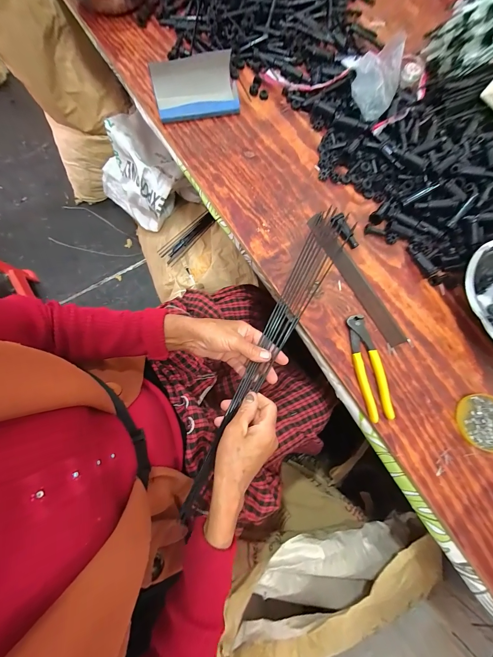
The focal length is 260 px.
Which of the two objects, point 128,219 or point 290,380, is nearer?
point 290,380

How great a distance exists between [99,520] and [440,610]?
0.865 meters

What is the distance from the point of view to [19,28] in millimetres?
724

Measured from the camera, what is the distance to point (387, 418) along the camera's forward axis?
1.301 ft

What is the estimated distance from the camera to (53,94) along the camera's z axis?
0.900 metres

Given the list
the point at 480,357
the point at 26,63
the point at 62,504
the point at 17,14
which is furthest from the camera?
the point at 26,63

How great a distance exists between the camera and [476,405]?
409mm

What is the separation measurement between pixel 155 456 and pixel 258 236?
392 mm

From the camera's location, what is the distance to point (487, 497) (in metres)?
0.382

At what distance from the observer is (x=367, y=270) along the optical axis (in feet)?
1.517

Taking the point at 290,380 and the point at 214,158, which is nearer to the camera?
the point at 214,158

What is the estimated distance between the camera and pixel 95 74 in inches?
34.55

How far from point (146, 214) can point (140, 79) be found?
0.463 metres

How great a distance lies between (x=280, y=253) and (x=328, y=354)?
0.193 meters

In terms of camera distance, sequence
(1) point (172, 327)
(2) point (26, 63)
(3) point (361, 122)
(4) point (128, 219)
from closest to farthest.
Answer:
(1) point (172, 327) < (3) point (361, 122) < (2) point (26, 63) < (4) point (128, 219)

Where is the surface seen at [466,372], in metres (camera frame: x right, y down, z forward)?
(0.363, 0.071, 0.427)

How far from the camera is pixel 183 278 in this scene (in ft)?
3.010

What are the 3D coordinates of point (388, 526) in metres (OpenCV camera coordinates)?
(0.336, 0.468, 0.616)

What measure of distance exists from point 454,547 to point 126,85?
104.5cm

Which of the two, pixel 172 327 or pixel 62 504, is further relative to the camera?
pixel 172 327

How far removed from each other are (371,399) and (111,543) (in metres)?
0.362

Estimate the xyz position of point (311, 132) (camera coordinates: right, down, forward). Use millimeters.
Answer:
(134, -404, 530)

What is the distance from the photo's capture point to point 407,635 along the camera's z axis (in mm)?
602
